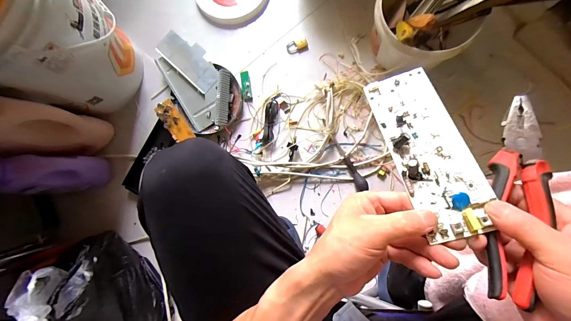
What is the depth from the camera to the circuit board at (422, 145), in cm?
28.4
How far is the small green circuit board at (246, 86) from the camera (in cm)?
77.0
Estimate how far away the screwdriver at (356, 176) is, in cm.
71.8
